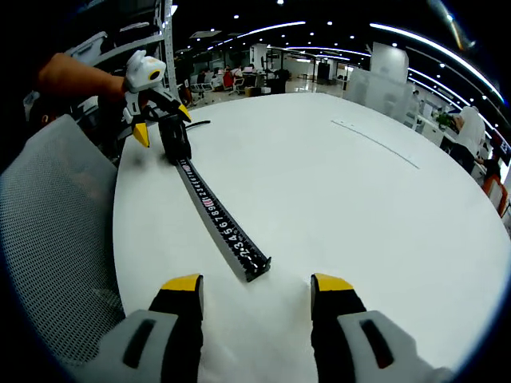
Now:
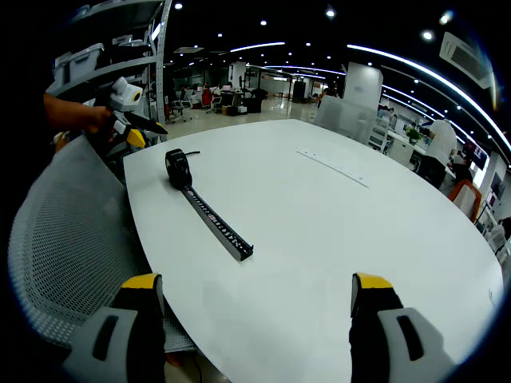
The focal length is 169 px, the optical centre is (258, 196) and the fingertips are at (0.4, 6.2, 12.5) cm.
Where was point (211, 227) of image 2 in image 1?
[205, 218]
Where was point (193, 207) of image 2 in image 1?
[186, 189]
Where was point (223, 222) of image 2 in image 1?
[225, 210]
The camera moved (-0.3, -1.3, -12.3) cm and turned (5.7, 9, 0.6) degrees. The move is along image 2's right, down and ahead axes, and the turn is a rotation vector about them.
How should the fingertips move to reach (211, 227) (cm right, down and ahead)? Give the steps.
Match in image 1: (205, 218)
Lens distortion: small
With the camera's turn undone = (205, 218) rotated by (-5.7, -9, -0.6) degrees = (173, 238)
Shift in x = 173 − 211 = -38 px
Pixels from centre = 173 − 258 = -85 px
Depth = (focal length × move right − pixels from centre × move ahead) / shift = (169 × (-0.3) − (-85) × (-12.3)) / (-38) = (-50.7 − 1045.5) / (-38) = -1096.2 / (-38) = 28.8 cm
Right of the camera ≈ -8.3 cm
Down from the camera ≈ 5.4 cm
From the fingertips = (right, down, depth) − fingertips = (-8.3, 5.4, 28.8) − (0.4, 6.2, 12.5) = (-8.7, -0.8, 16.3) cm
Between the fingers? no
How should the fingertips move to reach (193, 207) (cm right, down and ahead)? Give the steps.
Match in image 1: (186, 189)
Lens distortion: small
With the camera's turn undone = (186, 189) rotated by (-5.7, -9, -0.6) degrees = (152, 207)
Shift in x = 152 − 193 = -41 px
Pixels from centre = 152 − 258 = -106 px
Depth = (focal length × move right − pixels from centre × move ahead) / shift = (169 × (-0.3) − (-106) × (-12.3)) / (-41) = (-50.7 − 1303.8) / (-41) = -1354.5 / (-41) = 33.0 cm
Right of the camera ≈ -13.4 cm
Down from the camera ≈ 2.4 cm
From the fingertips = (right, down, depth) − fingertips = (-13.4, 2.4, 33.0) − (0.4, 6.2, 12.5) = (-13.8, -3.8, 20.5) cm
Between the fingers? no
